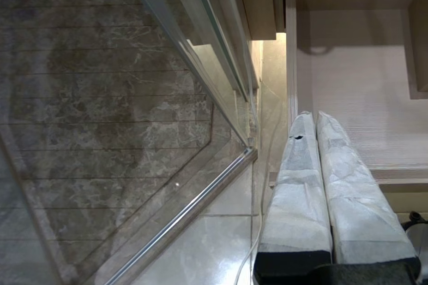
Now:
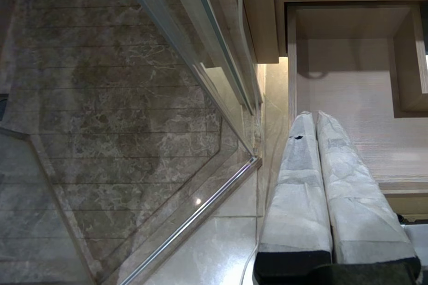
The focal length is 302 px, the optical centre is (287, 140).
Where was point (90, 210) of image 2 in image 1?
[64, 208]
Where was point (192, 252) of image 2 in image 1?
[179, 255]
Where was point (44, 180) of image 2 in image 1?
[12, 174]
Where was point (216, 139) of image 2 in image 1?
[206, 129]
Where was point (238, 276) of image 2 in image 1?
[232, 281]
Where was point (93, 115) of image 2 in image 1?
[70, 103]
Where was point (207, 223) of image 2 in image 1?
[197, 223]
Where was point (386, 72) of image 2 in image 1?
[400, 47]
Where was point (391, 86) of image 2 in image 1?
[406, 63]
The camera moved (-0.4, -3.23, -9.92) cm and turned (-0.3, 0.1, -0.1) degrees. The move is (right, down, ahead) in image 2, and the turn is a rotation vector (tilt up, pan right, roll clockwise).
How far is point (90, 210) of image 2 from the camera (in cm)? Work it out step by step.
Match in image 1: (64, 208)
Lens distortion: small
Without the rotation = (64, 208) rotated by (0.3, -0.1, 0.1) degrees = (63, 206)
Shift in x = 63 - 90 = -27 px
Pixels from centre = 63 - 287 = -224 px
Depth = (focal length · move right - pixels from centre · move ahead) / shift = (302 · (-0.4) - (-224) · (-9.92)) / (-27) = (-120.8 - 2222.08) / (-27) = -2342.88 / (-27) = 86.8 cm
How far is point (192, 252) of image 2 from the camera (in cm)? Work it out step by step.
Match in image 1: (179, 255)
Lens distortion: small
Without the rotation = (179, 255) rotated by (0.3, -0.1, 0.1) degrees = (178, 253)
Shift in x = 178 - 192 = -14 px
Pixels from centre = 178 - 287 = -109 px
Depth = (focal length · move right - pixels from centre · move ahead) / shift = (302 · (-0.4) - (-109) · (-9.92)) / (-14) = (-120.8 - 1081.28) / (-14) = -1202.08 / (-14) = 85.9 cm
